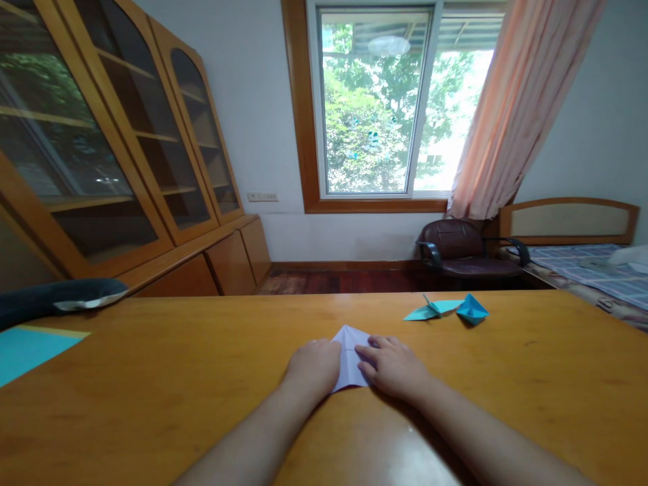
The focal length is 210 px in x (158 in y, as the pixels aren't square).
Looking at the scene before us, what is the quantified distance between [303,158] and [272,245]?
0.965 meters

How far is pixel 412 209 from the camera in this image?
1835mm

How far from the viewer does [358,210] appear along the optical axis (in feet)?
5.901

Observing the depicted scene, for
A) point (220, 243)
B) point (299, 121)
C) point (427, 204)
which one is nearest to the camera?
point (220, 243)

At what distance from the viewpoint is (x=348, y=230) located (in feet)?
6.221

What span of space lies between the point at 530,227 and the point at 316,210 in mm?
1766

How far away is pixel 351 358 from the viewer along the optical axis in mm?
408

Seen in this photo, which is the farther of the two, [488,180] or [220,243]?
[488,180]

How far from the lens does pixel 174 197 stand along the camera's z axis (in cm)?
186.1

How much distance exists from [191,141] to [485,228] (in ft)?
6.971

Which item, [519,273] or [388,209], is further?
[388,209]

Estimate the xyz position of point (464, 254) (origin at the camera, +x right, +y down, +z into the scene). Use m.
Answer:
(1.176, 0.126, 1.697)

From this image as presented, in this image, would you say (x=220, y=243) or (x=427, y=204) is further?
(x=427, y=204)

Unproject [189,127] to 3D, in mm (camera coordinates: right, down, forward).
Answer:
(-700, -807, 1185)

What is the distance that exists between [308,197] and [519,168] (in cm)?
154.9

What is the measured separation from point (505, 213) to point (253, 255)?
6.458ft

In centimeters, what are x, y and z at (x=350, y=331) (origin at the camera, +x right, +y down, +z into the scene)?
(6.1, 26.3, 47.9)

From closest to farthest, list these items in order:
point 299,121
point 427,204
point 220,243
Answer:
point 220,243 < point 299,121 < point 427,204

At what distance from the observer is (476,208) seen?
4.904 feet

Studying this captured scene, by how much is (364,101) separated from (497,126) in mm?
5024

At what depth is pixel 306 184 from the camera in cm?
164.9

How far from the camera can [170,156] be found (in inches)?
67.40

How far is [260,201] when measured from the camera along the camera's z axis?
1.826 metres
